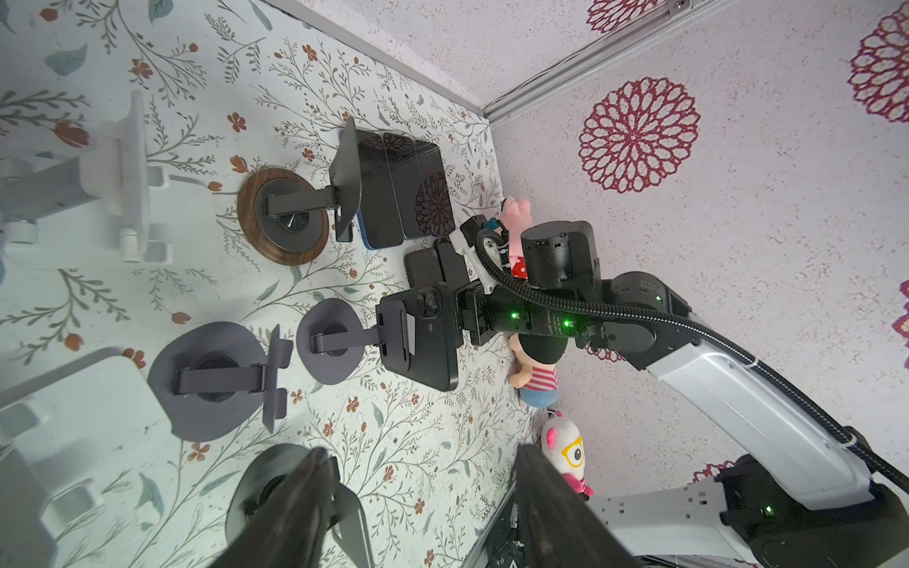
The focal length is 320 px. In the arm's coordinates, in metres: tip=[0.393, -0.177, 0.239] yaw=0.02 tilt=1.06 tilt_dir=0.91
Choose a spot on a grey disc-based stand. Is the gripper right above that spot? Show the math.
Grey disc-based stand: at (213, 375)
Spot straight below the gripper: (193, 413)
Error right in the picture: about 0.000 m
Error up in the picture: about 0.026 m
Picture right, in the arm's axes = (cos(yaw), sin(yaw)) = (cos(0.02), sin(0.02)) = (1.000, 0.020)
Picture up, in the arm's axes = (-sin(yaw), cos(yaw)) = (-0.020, 1.000)
Move = error right * picture right + error up * picture up = 0.000 * (1.000, 0.020) + 0.026 * (-0.020, 1.000) = (-0.001, 0.026) m
New position = tip + move = (0.393, -0.177) + (-0.001, 0.026) = (0.392, -0.151) m
Length of the move = sqrt((-0.001)^2 + 0.026^2) = 0.026 m
Lined up (within 0.02 m)? 0.026 >= 0.02, so no
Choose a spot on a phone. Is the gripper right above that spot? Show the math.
Phone: at (377, 216)
Spot straight below the gripper: (193, 413)
Error right in the picture: about 0.165 m
Error up in the picture: about 0.216 m
Picture right, in the arm's axes = (cos(yaw), sin(yaw)) = (cos(0.02), sin(0.02)) = (1.000, 0.020)
Picture up, in the arm's axes = (-sin(yaw), cos(yaw)) = (-0.020, 1.000)
Move = error right * picture right + error up * picture up = 0.165 * (1.000, 0.020) + 0.216 * (-0.020, 1.000) = (0.161, 0.219) m
New position = tip + move = (0.393, -0.177) + (0.161, 0.219) = (0.554, 0.042) m
Length of the move = sqrt(0.161^2 + 0.219^2) = 0.272 m
Lined up (within 0.02 m)? 0.272 >= 0.02, so no
